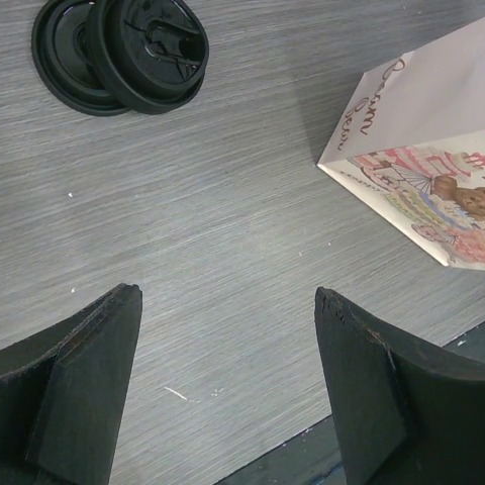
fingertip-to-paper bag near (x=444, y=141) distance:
194 mm
